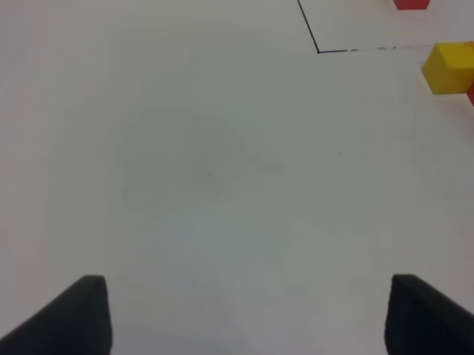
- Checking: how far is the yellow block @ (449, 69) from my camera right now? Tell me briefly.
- Roughly 46.5 cm.
